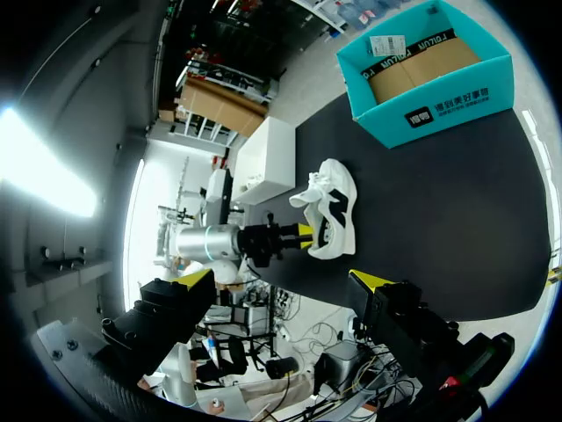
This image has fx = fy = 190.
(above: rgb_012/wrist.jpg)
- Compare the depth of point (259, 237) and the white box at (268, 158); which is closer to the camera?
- point (259, 237)
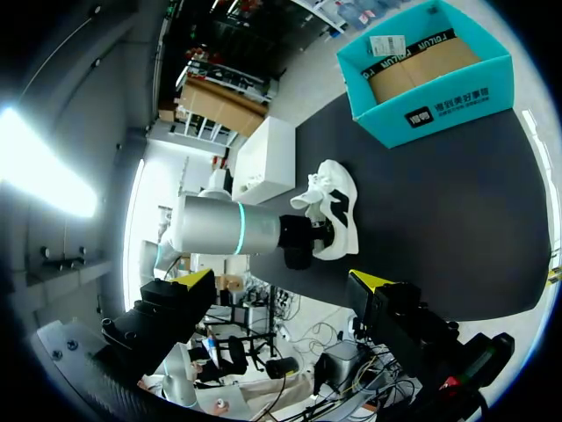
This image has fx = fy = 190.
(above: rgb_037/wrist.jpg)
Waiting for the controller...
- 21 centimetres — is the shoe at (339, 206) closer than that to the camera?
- nope
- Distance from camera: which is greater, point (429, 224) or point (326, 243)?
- point (326, 243)
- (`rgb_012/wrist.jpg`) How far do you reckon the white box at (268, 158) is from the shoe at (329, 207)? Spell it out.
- thirty-four centimetres
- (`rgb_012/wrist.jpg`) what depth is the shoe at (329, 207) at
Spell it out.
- forty-five centimetres
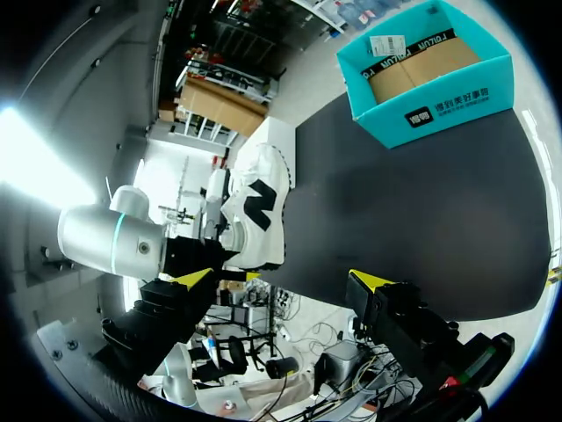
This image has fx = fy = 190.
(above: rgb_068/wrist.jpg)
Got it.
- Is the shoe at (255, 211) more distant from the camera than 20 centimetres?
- yep
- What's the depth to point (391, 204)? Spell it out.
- thirty-nine centimetres
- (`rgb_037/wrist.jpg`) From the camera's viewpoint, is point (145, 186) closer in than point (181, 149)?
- yep
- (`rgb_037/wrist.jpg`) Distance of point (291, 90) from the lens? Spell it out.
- two hundred sixty-five centimetres
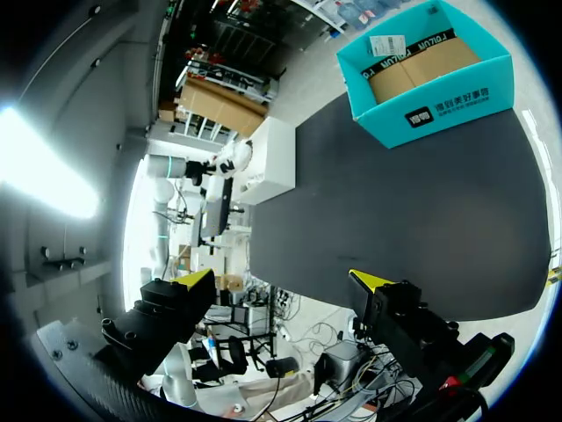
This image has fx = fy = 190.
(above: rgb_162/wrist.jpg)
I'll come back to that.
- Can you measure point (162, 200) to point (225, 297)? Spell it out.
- two hundred twelve centimetres
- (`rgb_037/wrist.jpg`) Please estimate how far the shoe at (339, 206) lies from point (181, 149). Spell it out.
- five hundred twenty-eight centimetres
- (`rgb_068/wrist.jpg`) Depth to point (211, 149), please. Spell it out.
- four hundred ninety-three centimetres
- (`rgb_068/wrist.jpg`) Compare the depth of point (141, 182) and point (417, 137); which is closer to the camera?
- point (417, 137)
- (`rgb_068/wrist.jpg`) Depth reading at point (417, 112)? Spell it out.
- twenty-six centimetres
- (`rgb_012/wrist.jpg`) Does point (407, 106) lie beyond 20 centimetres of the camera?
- yep
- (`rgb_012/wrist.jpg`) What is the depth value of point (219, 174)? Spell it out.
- one hundred ninety-two centimetres
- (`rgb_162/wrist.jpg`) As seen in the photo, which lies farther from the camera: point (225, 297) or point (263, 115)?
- point (263, 115)
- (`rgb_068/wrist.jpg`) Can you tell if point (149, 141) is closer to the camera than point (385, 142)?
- nope
